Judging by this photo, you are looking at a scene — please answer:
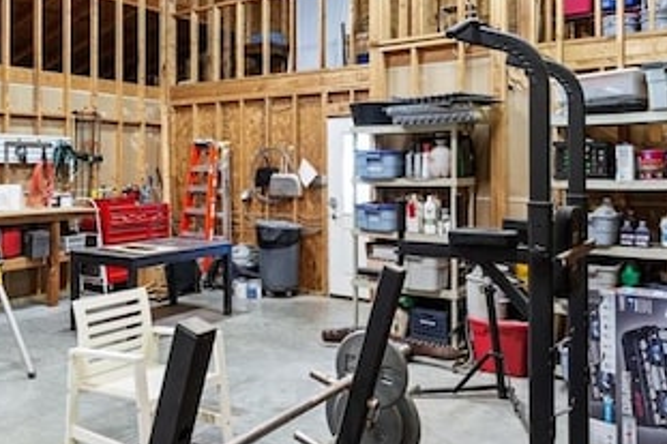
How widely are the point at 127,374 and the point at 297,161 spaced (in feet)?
16.8

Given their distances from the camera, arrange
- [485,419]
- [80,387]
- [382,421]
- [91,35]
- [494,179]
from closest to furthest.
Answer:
[382,421] < [80,387] < [485,419] < [494,179] < [91,35]

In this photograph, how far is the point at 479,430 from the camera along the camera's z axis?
408 cm

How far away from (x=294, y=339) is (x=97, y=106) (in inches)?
166

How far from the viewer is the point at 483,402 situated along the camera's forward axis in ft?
15.0

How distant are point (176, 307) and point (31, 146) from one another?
2.47 metres

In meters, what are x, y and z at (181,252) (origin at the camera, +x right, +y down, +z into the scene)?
(-1.41, 0.27, 6.04)

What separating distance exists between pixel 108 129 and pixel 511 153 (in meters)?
5.05

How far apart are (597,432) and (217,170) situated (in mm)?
5730

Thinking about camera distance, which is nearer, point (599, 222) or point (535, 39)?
point (599, 222)

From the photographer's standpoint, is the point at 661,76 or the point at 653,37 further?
the point at 653,37

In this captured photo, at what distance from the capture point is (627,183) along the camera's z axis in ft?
15.7

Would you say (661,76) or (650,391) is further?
(661,76)

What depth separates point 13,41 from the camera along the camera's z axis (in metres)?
8.35

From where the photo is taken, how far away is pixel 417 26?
626 centimetres

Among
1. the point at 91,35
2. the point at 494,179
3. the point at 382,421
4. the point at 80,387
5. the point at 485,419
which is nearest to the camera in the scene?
the point at 382,421

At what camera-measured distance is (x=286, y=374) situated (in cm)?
490

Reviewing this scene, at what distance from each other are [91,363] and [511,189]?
148 inches

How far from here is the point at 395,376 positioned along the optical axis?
2210 mm

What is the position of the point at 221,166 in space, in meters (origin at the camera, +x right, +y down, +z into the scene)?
(-1.46, -0.73, 8.55)

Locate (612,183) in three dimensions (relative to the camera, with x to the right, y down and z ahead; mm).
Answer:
(1817, -271, 4811)

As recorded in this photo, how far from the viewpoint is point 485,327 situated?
5134mm

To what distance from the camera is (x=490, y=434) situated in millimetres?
4024
